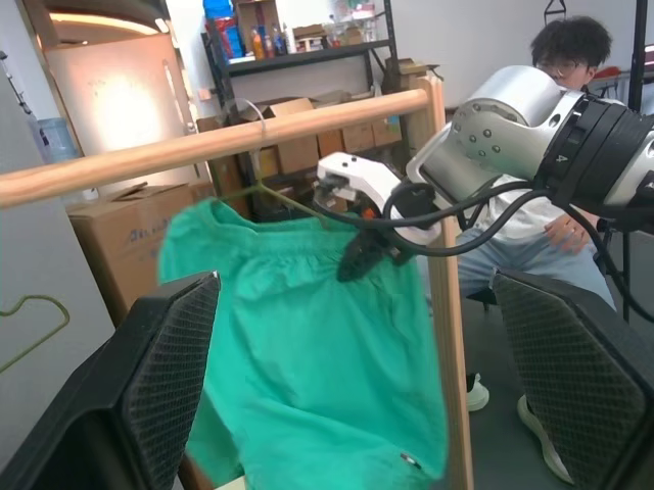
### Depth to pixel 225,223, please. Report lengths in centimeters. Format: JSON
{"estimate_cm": 38.8}

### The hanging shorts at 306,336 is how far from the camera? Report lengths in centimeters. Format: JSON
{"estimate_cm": 39.5}

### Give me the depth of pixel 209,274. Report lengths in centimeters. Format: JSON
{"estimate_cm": 10.3}

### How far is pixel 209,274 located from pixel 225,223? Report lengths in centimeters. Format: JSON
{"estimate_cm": 29.4}

